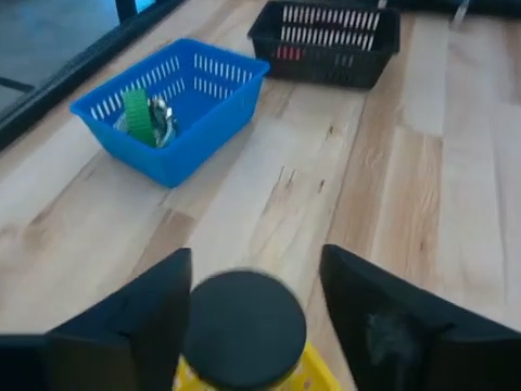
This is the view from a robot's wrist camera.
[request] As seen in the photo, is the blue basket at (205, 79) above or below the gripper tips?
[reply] above
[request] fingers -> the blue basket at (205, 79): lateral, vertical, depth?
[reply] 3.6 centimetres left, 4.7 centimetres up, 30.4 centimetres forward
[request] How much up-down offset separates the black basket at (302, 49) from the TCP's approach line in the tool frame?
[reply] 7.7 centimetres up
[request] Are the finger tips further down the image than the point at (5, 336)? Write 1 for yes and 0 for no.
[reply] 0
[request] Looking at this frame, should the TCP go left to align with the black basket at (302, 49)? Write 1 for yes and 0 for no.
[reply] 0
